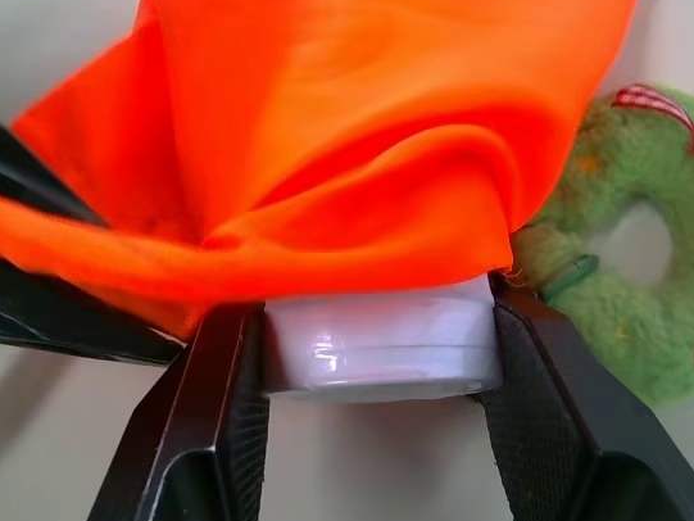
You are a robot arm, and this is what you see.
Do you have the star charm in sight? nope
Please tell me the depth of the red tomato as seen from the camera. no red tomato in view
